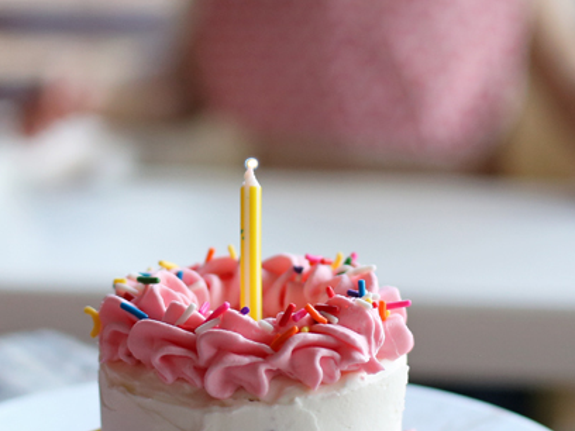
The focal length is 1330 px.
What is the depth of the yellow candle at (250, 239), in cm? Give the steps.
Edges: (251, 157), (250, 315)
True span ≈ 7.1 cm
Span in the image = √((251 − 250)² + (315 − 157)²) = 158 px
Depth = focal length × true span ÷ span in the image = 1330 × 7.1 ÷ 158 = 59.8 cm
